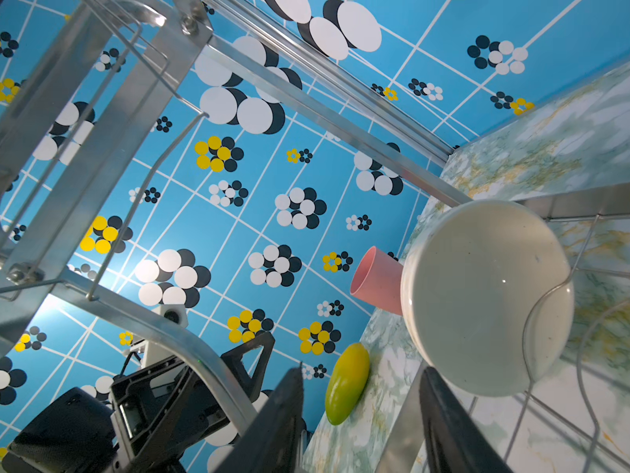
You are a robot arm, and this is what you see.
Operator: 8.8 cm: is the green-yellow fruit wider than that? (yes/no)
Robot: no
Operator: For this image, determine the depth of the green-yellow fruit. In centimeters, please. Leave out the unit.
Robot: 43.7
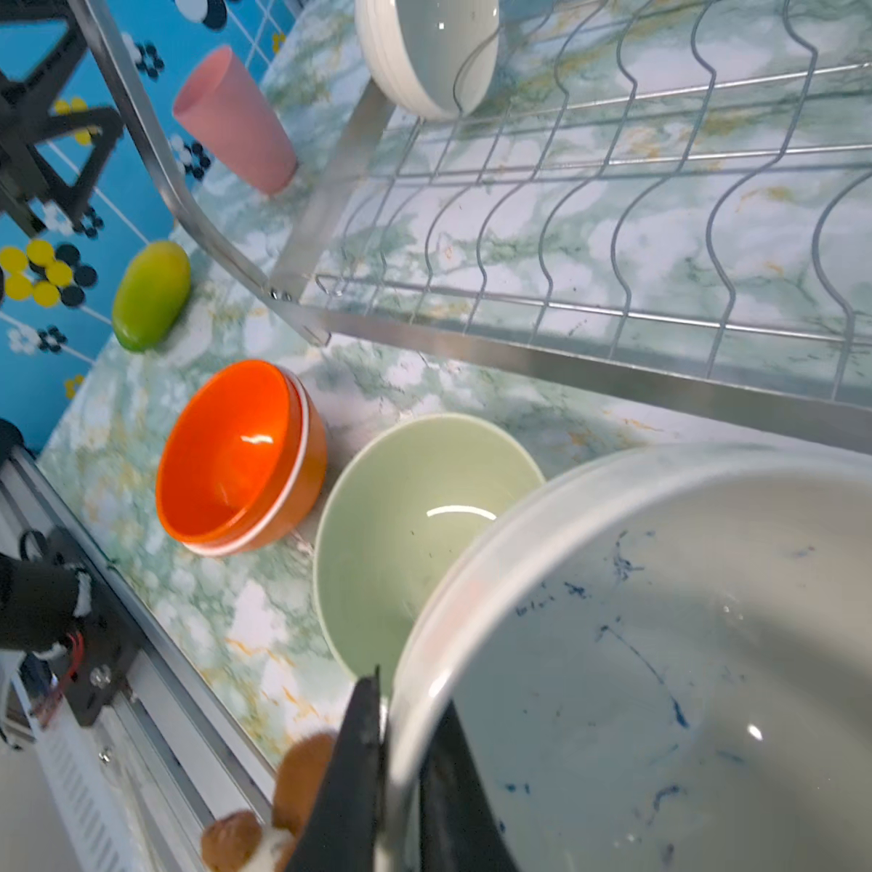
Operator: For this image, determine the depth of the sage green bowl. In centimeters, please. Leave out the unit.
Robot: 26.3
